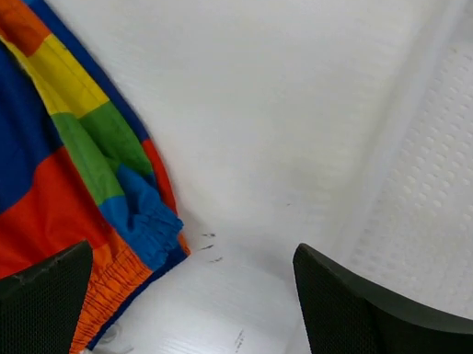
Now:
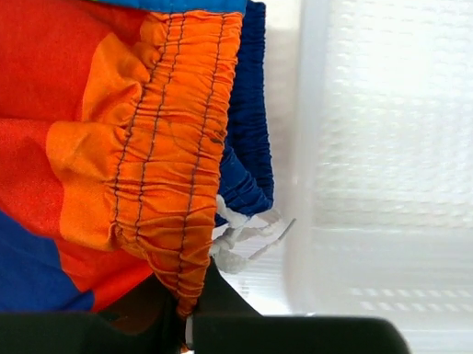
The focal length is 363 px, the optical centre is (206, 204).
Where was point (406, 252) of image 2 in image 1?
out of view
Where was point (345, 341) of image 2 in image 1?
on the gripper
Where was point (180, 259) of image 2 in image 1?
moved
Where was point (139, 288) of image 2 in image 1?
on the gripper
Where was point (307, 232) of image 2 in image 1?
hidden
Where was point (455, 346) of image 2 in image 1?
out of view
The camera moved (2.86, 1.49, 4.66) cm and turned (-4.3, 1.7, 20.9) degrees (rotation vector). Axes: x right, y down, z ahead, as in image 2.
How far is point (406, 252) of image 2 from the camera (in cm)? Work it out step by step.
In image 1: out of view, so can't triangulate
Estimated depth ≈ 28.8 cm
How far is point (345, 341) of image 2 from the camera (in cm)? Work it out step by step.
In image 1: it moves with the camera, so can't triangulate
Estimated depth ≈ 3.2 cm
